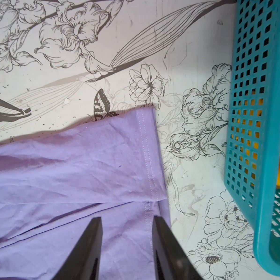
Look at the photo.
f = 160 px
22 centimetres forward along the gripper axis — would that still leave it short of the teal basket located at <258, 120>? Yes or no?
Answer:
no
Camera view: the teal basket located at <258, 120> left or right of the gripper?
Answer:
It's right for the teal basket located at <258, 120>.
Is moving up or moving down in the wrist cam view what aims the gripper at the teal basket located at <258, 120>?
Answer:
Move the hand up.
